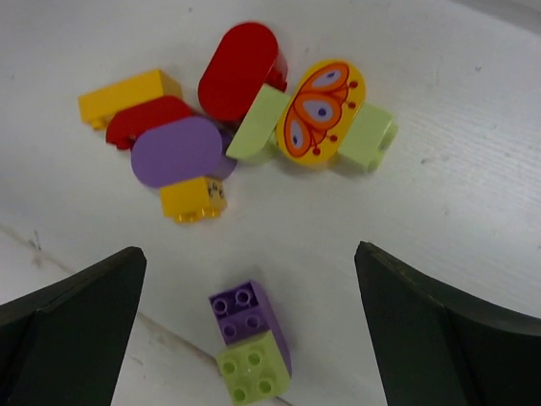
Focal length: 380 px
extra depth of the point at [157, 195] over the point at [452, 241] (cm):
4
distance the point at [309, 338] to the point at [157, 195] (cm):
14
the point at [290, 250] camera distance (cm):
25
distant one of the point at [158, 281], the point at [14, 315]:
point at [158, 281]
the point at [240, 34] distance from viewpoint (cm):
23
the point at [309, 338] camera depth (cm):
24
